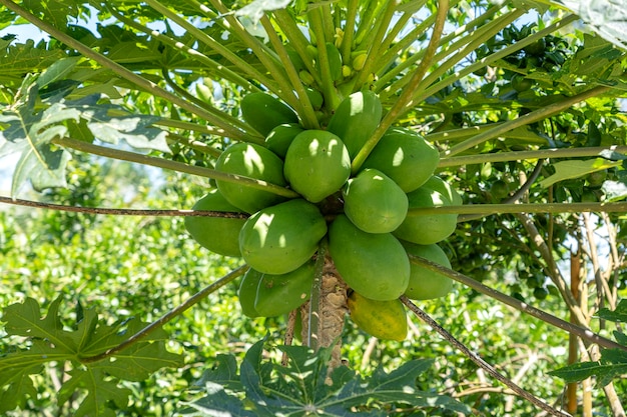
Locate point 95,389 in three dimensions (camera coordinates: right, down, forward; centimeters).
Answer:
(-67, 56, 227)

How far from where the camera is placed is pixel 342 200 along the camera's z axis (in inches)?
72.9

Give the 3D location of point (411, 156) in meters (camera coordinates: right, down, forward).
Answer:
(0.23, -0.12, 1.73)

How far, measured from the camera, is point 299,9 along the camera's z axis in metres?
2.34

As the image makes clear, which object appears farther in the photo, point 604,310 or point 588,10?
point 604,310

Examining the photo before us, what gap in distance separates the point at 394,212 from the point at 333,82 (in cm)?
56

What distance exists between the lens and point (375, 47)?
1.92m

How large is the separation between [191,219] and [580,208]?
940 mm

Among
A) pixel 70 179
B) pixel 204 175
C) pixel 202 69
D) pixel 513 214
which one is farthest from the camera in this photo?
pixel 70 179

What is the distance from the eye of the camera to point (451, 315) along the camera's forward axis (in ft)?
13.1

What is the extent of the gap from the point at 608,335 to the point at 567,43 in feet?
9.16

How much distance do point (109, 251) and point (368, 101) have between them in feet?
12.7

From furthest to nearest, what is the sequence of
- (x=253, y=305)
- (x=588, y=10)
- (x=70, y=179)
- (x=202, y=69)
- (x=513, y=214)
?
1. (x=70, y=179)
2. (x=513, y=214)
3. (x=202, y=69)
4. (x=253, y=305)
5. (x=588, y=10)

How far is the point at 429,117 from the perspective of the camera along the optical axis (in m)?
3.27

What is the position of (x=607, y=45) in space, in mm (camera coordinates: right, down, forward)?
(757, -420, 1896)

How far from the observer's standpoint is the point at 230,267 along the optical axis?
5105 mm

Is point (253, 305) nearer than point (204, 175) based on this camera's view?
No

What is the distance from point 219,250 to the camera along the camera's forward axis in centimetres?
190

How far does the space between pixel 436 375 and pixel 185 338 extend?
1.40 metres

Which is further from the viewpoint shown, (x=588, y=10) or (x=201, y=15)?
(x=201, y=15)

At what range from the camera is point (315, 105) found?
201 cm

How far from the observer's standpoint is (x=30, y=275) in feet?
16.0

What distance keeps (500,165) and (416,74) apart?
132 cm
